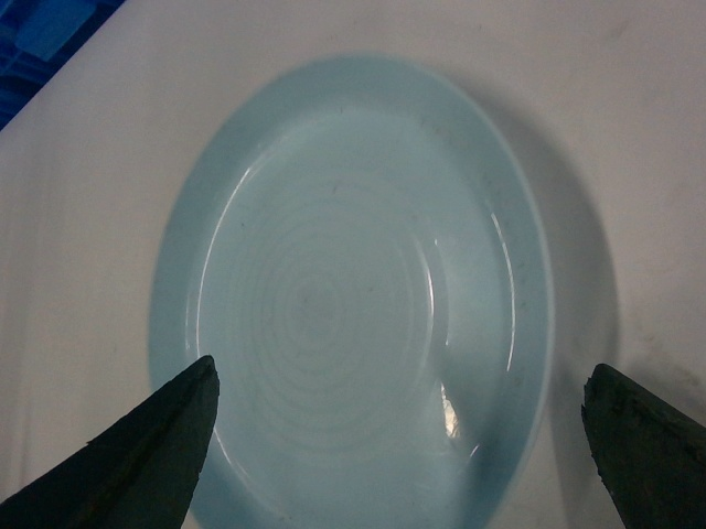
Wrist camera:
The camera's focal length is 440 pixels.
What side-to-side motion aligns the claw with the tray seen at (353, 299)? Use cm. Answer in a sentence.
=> Centering the tool tip on the tray seen at (353, 299) calls for a sideways translation of 1.2 centimetres left.
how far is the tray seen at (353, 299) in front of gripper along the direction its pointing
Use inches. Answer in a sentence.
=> For the fingertips to be even with the tray seen at (353, 299), the arm must advance 2.3 inches.
